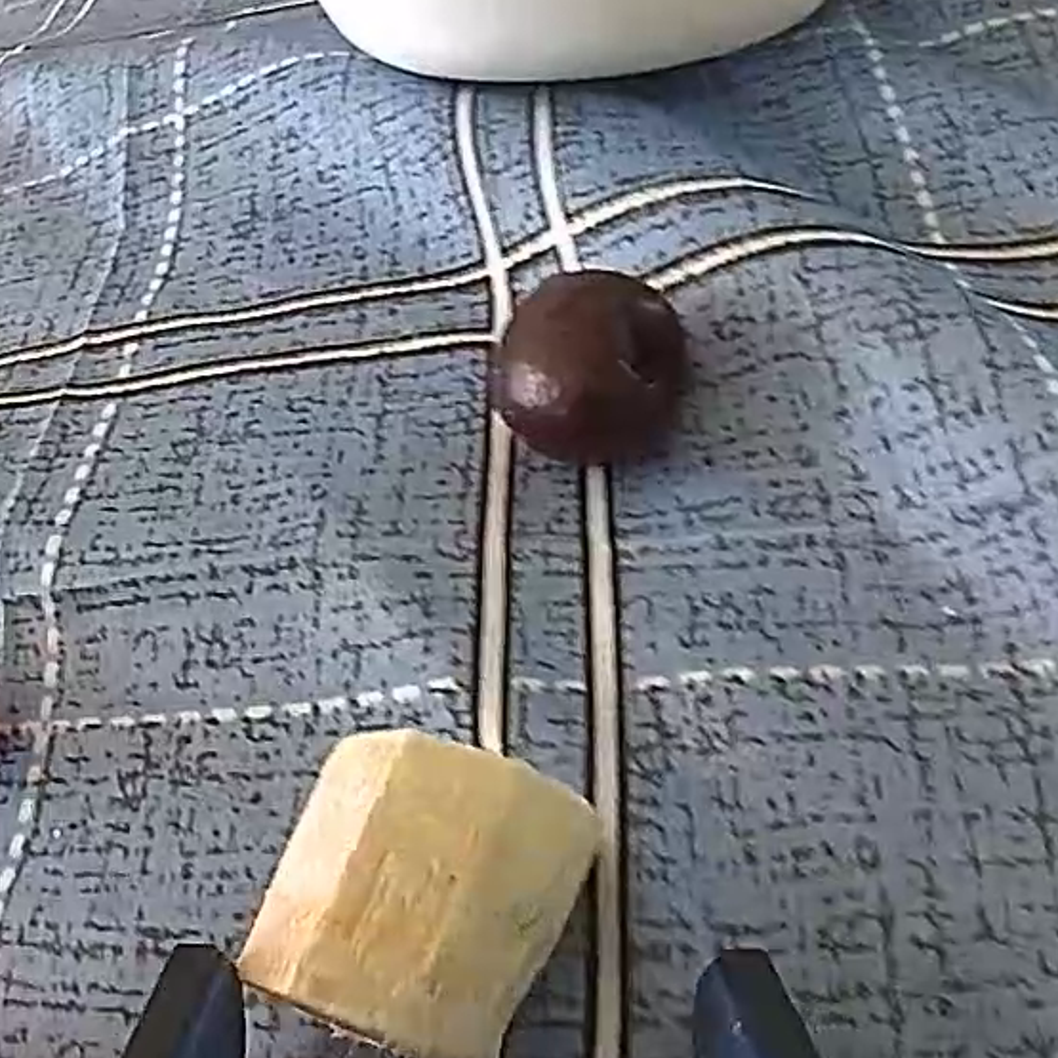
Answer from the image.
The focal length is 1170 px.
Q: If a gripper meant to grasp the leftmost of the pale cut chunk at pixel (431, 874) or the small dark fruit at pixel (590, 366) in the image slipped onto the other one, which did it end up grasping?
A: the small dark fruit
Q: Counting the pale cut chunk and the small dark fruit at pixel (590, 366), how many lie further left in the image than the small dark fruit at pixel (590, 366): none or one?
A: one
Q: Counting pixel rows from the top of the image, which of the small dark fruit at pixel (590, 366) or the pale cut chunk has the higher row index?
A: the pale cut chunk
